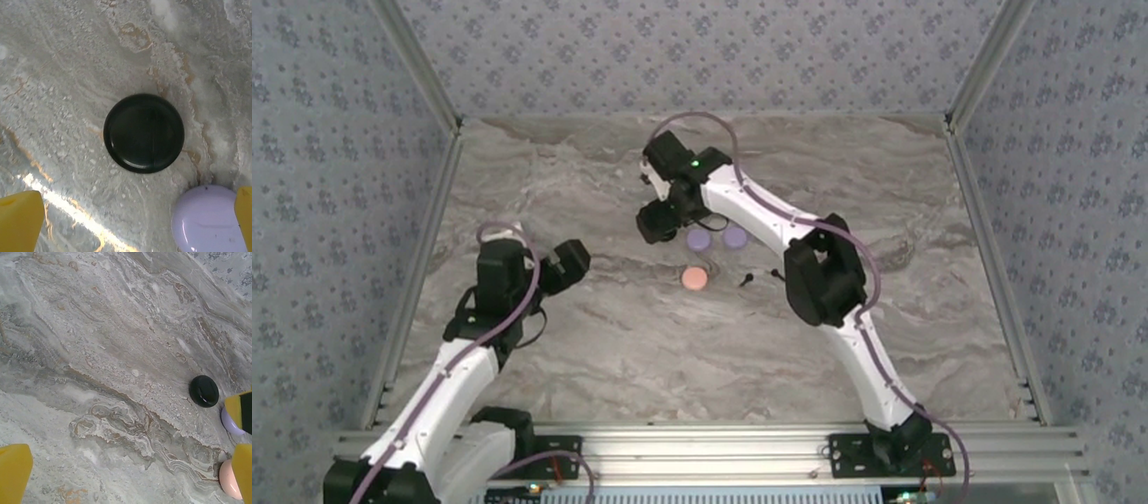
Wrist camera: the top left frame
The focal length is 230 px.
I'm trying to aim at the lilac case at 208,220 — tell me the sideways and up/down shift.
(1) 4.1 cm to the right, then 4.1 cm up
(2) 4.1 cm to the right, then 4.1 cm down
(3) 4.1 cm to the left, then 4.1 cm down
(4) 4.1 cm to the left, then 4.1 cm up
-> (2)
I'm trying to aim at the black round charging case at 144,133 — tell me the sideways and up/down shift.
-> 0.3 cm to the right, then 0.6 cm up
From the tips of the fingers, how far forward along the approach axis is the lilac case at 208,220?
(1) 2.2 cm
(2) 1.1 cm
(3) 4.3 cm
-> (1)
